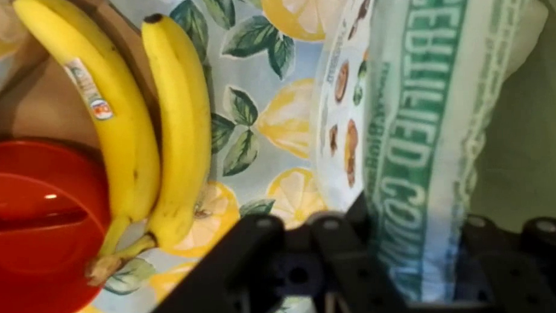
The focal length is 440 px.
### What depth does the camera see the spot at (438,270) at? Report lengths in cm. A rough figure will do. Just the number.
12

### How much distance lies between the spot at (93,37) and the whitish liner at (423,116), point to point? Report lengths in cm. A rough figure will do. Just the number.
25

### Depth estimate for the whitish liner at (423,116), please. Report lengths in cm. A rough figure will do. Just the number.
11

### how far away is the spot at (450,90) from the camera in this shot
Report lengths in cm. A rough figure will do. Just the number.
11

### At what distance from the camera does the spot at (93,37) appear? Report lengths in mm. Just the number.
295

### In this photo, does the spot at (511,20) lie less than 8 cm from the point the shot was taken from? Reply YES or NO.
NO

